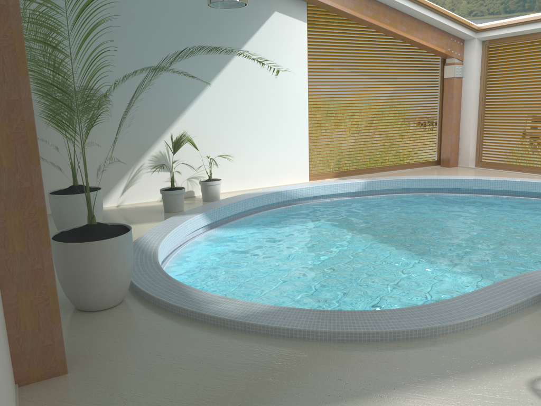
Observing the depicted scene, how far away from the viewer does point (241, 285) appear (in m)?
5.14

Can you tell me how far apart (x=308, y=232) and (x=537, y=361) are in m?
4.33

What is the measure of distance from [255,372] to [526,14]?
636 inches

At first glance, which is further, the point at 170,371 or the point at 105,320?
the point at 105,320

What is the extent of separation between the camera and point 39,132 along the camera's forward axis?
7.45 m

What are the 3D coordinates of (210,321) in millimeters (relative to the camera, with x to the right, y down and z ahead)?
(-473, 927, 3660)

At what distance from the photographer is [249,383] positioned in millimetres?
2870

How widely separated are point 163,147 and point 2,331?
6.25m

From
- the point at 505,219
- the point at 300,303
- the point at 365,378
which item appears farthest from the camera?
the point at 505,219

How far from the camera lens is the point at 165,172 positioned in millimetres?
8552

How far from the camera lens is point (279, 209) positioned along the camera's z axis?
8857 mm

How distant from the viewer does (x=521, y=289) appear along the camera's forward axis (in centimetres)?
395

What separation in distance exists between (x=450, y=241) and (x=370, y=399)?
4.33 metres

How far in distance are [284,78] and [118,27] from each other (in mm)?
3277

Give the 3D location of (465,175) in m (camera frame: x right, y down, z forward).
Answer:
(4.34, -0.61, 10.44)

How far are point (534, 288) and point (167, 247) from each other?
4.06 m

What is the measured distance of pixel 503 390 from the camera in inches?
107

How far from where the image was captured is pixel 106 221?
23.6 ft

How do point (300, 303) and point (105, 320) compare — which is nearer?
point (105, 320)

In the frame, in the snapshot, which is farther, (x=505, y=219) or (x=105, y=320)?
(x=505, y=219)

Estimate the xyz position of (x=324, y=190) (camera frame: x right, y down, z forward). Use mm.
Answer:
(1084, -259, 9379)

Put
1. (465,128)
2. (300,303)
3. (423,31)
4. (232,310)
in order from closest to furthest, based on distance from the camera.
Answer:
(232,310) → (300,303) → (423,31) → (465,128)

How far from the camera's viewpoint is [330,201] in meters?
9.38
